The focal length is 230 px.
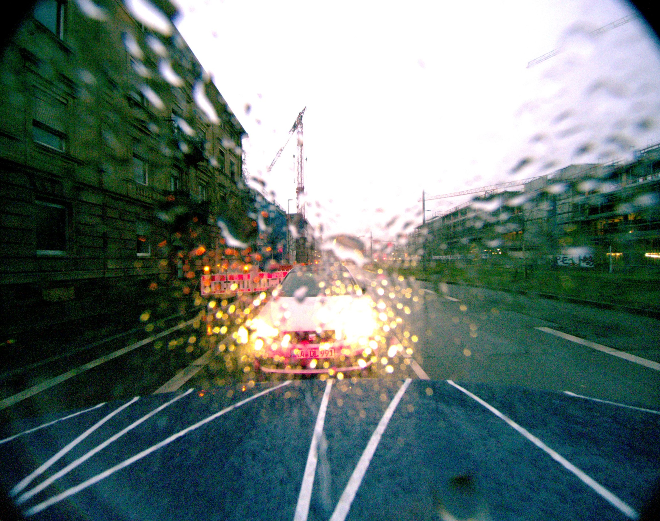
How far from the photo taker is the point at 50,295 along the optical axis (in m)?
7.73

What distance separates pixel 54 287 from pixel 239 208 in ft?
55.5

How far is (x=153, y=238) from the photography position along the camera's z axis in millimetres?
12177

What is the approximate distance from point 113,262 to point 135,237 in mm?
1628

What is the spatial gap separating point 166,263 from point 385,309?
40.4 feet

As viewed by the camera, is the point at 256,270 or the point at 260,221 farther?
the point at 260,221

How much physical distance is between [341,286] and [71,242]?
1018cm

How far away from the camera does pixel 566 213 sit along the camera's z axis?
46.0m

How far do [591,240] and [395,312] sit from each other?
2136 inches

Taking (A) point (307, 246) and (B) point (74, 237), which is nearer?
(B) point (74, 237)

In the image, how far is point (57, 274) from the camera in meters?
7.95

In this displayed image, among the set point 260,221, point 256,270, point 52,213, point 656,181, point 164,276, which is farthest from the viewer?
point 656,181

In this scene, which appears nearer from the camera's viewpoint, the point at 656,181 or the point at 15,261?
the point at 15,261

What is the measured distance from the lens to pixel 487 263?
4216cm

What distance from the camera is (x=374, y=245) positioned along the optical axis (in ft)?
205

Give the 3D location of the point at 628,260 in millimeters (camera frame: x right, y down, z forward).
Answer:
(41497, -424, 32416)

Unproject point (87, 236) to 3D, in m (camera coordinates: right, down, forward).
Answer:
(-9.39, -1.03, 8.92)

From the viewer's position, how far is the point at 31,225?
732 cm

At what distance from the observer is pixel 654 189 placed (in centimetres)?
3590

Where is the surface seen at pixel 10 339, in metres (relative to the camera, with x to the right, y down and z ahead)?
(-6.78, 1.61, 4.90)

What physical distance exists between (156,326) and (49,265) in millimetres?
5051

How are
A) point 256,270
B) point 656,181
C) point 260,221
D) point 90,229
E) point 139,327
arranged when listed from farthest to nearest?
1. point 656,181
2. point 260,221
3. point 256,270
4. point 90,229
5. point 139,327

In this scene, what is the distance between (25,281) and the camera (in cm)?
713
